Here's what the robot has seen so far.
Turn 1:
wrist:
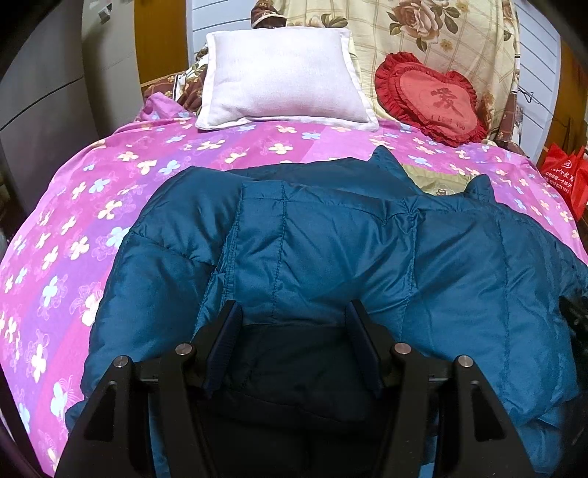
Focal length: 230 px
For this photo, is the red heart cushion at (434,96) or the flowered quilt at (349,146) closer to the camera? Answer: flowered quilt
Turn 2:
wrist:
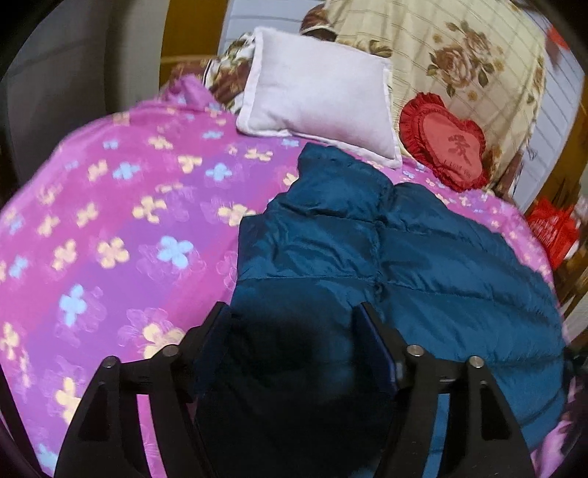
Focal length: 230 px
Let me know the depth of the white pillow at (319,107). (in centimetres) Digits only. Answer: 42.0
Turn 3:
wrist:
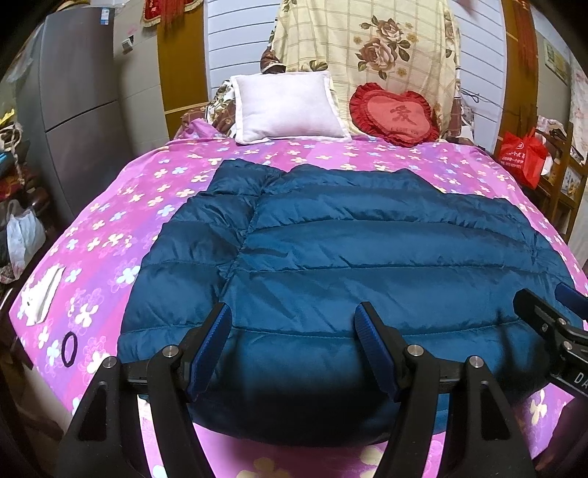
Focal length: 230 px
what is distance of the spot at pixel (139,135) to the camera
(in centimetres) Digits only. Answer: 120.0
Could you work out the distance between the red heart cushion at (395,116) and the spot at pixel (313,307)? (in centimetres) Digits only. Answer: 102.9
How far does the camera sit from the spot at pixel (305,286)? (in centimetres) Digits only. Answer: 15.5
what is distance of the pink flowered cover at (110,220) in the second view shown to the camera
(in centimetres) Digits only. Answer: 19.6
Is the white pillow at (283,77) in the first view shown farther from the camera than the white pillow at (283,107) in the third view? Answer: no
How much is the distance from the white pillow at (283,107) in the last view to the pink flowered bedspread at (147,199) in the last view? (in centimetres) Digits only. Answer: 55.7
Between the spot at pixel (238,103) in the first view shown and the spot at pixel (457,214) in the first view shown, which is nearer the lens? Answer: spot at pixel (457,214) in the first view shown
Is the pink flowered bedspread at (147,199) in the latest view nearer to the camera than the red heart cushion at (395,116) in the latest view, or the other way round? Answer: pink flowered bedspread
